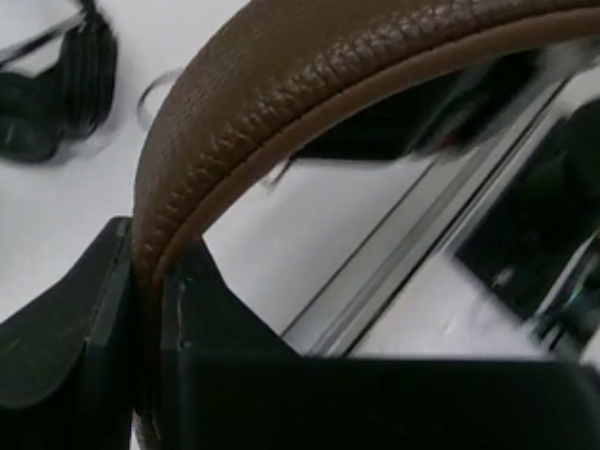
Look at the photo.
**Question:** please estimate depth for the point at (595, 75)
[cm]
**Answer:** It's about 70.4 centimeters away.

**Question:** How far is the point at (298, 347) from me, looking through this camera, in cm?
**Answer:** The point at (298, 347) sits about 52.7 centimeters away.

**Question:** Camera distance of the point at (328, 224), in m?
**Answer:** It's roughly 0.566 meters from the lens.

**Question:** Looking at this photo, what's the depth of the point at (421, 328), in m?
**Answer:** 0.555 meters or so.

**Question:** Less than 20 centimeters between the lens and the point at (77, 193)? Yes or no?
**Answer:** no

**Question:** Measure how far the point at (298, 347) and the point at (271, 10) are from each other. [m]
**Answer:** roughly 0.439 meters

